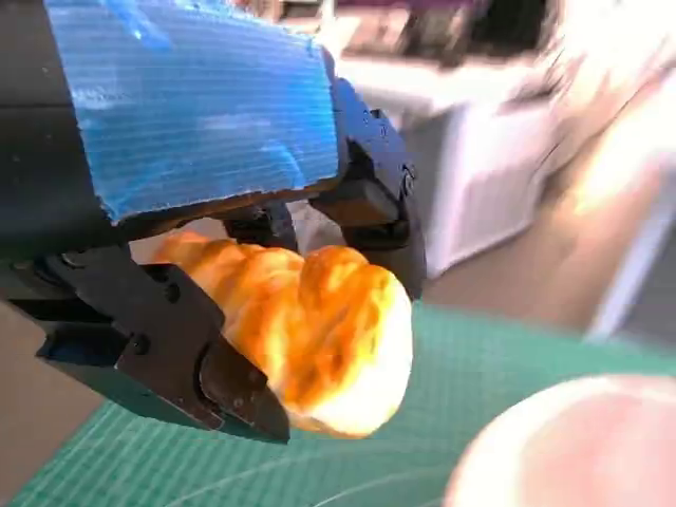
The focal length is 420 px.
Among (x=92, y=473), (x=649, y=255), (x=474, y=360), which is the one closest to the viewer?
(x=92, y=473)

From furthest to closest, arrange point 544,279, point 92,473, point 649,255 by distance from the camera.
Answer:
1. point 544,279
2. point 649,255
3. point 92,473

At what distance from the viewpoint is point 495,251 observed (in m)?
1.656

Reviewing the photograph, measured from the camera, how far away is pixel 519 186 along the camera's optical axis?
1658mm

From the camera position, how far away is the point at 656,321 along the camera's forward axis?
1.117m

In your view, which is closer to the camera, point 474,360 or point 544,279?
point 474,360

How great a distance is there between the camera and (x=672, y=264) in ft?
3.480

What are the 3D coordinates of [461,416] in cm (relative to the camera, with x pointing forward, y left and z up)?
(28.0, -8.4, -10.9)

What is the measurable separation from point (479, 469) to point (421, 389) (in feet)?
0.491

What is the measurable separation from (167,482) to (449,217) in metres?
1.304

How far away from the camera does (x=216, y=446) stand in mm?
252

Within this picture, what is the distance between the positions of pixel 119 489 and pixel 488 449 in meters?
0.201

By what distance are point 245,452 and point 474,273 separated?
4.594ft

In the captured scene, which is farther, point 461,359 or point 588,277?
point 588,277

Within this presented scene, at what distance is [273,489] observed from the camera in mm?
233

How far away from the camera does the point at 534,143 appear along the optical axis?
1.605 m

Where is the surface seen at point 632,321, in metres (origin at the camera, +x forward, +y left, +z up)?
(1.141, -0.822, -0.182)

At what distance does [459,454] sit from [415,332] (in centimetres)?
11.4

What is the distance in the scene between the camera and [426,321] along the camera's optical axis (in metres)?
0.366

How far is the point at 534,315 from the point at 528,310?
2.7 cm

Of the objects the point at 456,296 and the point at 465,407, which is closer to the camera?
the point at 465,407

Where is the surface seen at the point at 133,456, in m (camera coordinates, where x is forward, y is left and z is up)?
(0.246, 0.122, -0.120)

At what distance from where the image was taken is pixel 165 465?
0.795 feet
